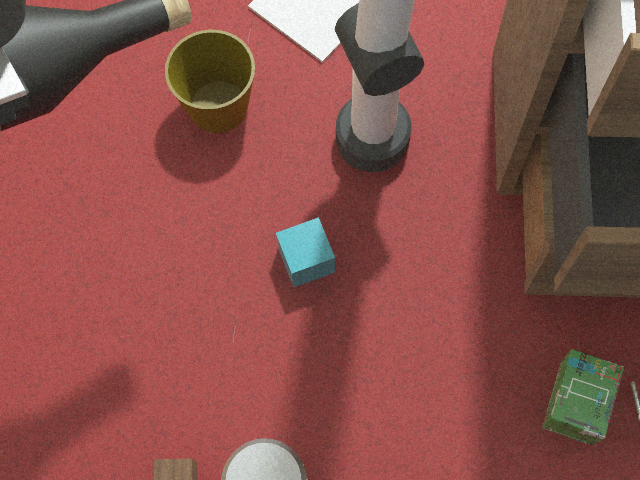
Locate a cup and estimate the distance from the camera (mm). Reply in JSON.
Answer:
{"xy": [212, 78], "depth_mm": 1046}

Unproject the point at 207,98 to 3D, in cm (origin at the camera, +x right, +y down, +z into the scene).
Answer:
(-11.2, -14.1, 104.4)

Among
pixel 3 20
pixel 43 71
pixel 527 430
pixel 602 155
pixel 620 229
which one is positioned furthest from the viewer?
pixel 527 430

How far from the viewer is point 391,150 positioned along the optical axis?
0.987 metres

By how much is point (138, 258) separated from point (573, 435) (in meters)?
0.430

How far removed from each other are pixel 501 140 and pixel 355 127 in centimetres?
13.9

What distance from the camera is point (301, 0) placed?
42.55 inches

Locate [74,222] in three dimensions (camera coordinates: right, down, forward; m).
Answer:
(-0.236, -0.017, 1.005)

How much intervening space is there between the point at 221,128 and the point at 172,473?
337 mm

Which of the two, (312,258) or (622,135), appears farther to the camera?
(312,258)

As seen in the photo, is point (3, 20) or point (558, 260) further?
point (558, 260)

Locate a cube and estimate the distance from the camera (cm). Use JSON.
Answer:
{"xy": [306, 252], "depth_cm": 94.6}

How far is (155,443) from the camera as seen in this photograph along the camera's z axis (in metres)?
0.930

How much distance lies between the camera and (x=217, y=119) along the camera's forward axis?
0.993 metres

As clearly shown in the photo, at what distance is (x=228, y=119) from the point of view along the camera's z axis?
3.285ft

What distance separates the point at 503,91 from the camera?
98.1 cm

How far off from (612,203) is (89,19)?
1.417 ft

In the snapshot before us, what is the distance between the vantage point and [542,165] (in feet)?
2.947

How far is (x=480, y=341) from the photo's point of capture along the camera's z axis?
957mm
